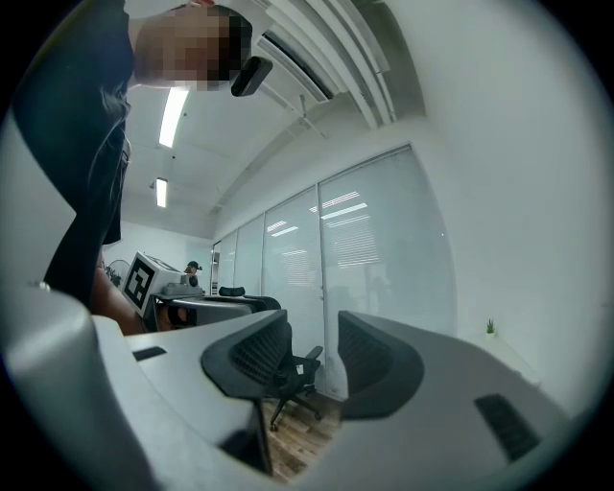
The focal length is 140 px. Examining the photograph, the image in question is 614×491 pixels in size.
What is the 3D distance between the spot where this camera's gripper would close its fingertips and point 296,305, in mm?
1523

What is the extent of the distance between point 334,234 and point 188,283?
1.289 m

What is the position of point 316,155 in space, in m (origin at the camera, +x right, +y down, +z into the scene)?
(0.078, -1.141, 1.754)

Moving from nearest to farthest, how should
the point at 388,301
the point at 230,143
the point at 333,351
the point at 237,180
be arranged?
the point at 388,301 → the point at 333,351 → the point at 230,143 → the point at 237,180

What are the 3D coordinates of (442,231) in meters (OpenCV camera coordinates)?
(0.952, -0.073, 0.824)

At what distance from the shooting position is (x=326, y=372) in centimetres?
111.5

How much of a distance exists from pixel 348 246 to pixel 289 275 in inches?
30.68

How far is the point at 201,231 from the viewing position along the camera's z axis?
12.033 ft

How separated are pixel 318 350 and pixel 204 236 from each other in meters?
4.270

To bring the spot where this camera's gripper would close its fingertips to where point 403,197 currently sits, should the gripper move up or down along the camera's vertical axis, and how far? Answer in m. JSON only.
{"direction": "up", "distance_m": 0.421}

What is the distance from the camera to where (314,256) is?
1477 mm

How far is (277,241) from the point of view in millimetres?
1905

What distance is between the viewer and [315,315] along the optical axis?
4.335 ft

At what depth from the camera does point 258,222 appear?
2348mm

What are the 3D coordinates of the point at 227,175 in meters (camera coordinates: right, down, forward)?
(-1.747, -1.419, 2.671)

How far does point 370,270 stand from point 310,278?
2.004ft

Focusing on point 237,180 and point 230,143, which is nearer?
point 230,143

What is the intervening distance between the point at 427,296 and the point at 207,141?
3.428 meters

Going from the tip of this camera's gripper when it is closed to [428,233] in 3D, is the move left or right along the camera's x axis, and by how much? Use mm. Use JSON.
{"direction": "right", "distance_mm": 874}

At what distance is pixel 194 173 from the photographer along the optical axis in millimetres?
2382

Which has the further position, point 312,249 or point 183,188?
point 183,188

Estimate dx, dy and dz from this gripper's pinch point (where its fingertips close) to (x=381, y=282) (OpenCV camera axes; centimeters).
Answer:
(56.2, 26.5, 93.4)

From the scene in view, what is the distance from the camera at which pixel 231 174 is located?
8.685ft

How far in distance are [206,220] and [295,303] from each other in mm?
3981

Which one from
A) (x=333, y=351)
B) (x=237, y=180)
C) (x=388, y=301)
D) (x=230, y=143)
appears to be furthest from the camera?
(x=237, y=180)

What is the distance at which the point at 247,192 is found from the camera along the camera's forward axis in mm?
2907
